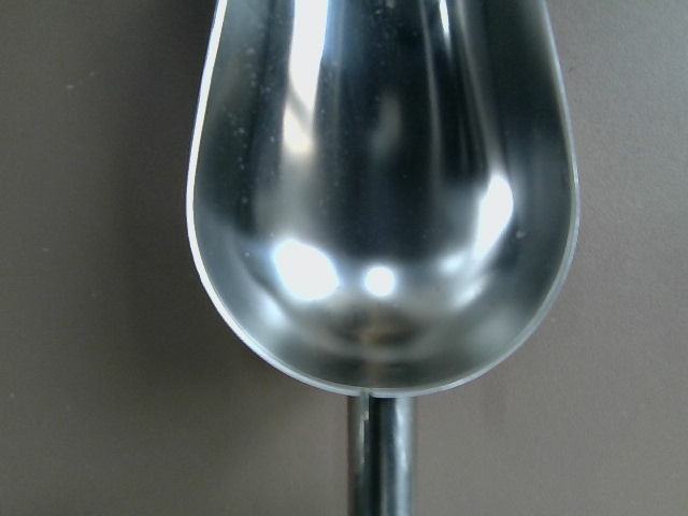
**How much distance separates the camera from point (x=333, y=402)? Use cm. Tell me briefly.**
Point (x=333, y=402) is at a depth of 17.5 cm.

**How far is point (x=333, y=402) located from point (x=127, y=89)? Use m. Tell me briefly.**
Point (x=333, y=402) and point (x=127, y=89) are 0.124 m apart.

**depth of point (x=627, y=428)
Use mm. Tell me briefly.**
The z-distance from the camera to point (x=627, y=428) is 179 mm.

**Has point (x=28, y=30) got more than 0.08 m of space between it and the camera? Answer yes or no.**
Yes

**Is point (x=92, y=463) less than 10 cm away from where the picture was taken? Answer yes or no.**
No

